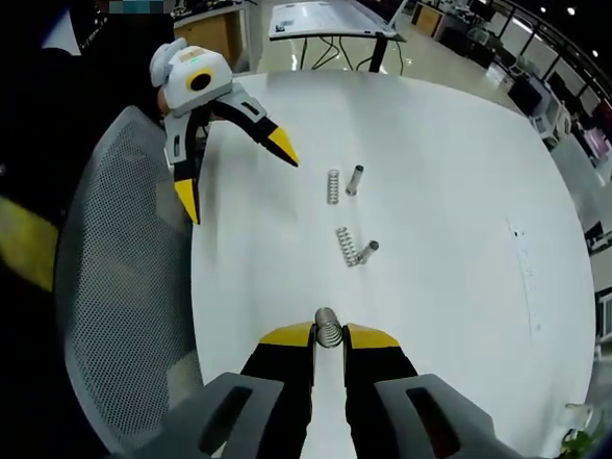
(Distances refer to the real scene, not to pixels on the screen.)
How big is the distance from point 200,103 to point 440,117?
0.496m

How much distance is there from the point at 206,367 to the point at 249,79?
1.885ft

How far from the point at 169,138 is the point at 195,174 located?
55 mm

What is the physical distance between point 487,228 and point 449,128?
248 millimetres

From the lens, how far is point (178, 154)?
197 mm

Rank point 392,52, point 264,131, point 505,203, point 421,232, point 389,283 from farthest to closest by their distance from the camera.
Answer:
point 392,52, point 505,203, point 421,232, point 389,283, point 264,131

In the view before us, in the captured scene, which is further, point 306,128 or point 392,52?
point 392,52

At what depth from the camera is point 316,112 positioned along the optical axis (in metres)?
0.378

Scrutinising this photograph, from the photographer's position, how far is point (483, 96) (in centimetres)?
190.0

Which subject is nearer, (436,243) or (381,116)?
(436,243)

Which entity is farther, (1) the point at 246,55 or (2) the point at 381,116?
(1) the point at 246,55

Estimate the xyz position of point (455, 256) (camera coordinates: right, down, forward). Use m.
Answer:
(0.226, 0.042, 0.279)

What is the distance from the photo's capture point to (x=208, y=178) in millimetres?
322

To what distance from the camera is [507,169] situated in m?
0.357

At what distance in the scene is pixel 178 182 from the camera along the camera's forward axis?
0.197 metres

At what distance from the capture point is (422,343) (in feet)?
0.769

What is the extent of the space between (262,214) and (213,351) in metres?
0.195

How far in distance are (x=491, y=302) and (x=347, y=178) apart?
0.318m

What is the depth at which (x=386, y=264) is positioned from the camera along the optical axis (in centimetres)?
27.5

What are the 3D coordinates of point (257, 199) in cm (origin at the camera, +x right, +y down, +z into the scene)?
(-6.9, -4.3, 30.8)

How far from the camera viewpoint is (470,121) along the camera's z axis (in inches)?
16.20

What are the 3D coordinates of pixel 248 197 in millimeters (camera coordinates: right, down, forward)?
(-84, -46, 309)

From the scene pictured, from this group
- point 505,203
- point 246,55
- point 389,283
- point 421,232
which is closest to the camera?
point 389,283
